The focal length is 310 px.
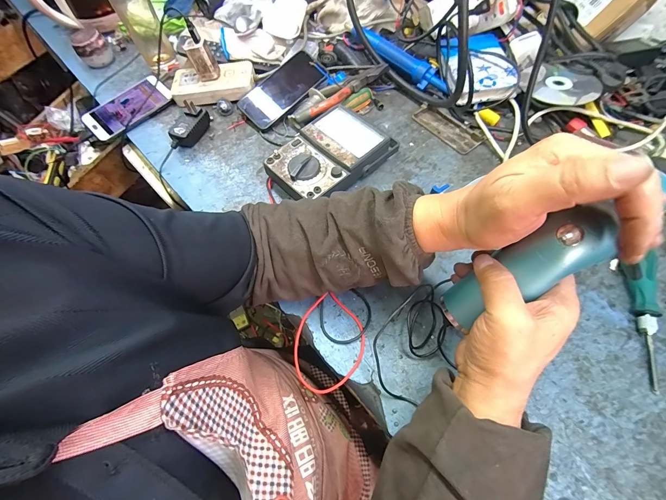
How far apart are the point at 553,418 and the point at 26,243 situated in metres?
0.462

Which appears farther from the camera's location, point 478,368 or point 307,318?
point 307,318

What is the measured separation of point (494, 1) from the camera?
0.507 meters

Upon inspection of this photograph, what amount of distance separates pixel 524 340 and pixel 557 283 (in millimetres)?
63

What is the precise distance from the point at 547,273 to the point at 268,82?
0.539m

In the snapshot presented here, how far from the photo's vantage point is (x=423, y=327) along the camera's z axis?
0.371 m

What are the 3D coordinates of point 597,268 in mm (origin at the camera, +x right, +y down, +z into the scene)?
(343, 24, 397)

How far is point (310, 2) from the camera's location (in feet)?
2.163

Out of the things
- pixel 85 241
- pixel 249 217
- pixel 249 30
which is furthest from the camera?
pixel 249 30

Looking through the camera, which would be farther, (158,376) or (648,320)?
(648,320)

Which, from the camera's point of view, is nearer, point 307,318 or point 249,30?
point 307,318

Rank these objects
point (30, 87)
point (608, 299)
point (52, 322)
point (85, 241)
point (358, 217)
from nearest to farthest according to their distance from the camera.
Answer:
point (52, 322) → point (85, 241) → point (358, 217) → point (608, 299) → point (30, 87)

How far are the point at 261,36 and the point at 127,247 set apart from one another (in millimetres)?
561

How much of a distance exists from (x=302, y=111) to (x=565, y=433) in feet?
1.804

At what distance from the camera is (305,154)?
0.456 metres

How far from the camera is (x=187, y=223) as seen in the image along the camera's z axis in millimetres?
268

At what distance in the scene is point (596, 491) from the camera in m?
0.293

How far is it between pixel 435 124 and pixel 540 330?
0.407m

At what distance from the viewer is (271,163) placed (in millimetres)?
453

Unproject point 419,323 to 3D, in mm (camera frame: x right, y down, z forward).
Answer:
(106, 89, 374)

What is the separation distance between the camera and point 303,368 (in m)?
0.487

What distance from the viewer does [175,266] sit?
24.3 cm

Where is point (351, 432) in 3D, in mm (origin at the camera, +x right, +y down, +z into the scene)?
(26, 253, 425)
